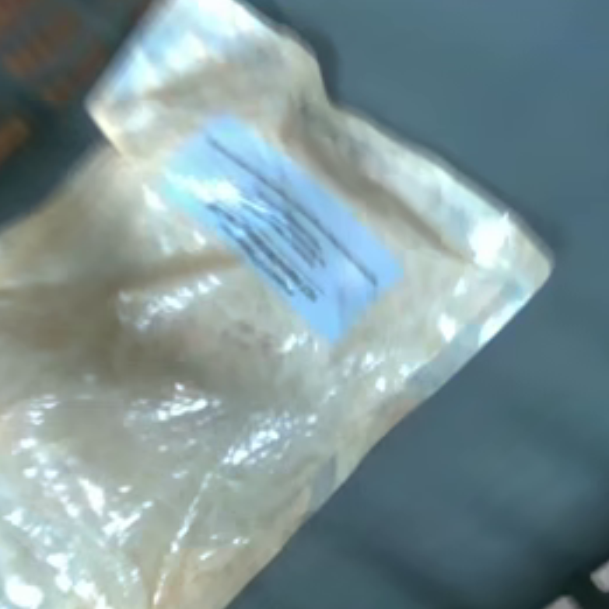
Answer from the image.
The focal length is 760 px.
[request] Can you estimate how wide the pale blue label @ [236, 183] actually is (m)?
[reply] Close to 0.032 metres.
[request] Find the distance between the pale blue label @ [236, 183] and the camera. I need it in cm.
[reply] 23.5 centimetres.
